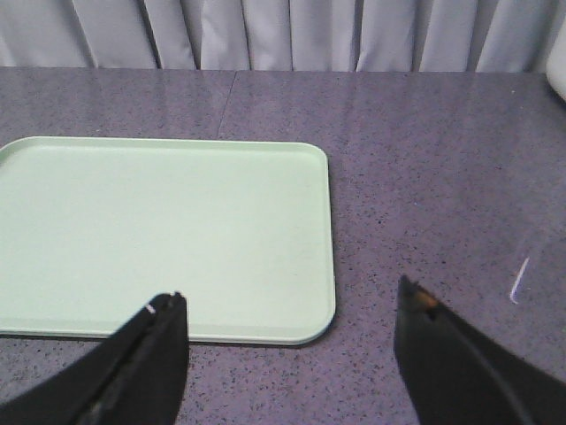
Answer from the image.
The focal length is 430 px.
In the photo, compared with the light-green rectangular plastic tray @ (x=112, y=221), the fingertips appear lower.
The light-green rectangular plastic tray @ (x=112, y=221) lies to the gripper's left.
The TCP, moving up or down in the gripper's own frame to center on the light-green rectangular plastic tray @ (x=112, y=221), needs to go 9 cm down.
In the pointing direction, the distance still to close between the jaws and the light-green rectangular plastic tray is 29 cm.
